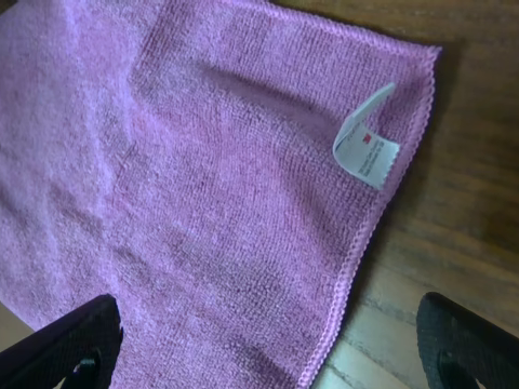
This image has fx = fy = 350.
Along the approach direction, how far is the purple cloth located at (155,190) past the fingertips? -> Approx. 95 mm
How should I move, left or right, to get my gripper in line with the small white tag? -> Right
how far do I still have to push forward to be even with the small white tag -> Approx. 49 mm
Do I correct left or right to get aligned with the purple cloth? -> Left
Up or down, going by the wrist camera, to point the end effector at the small white tag? -> Up
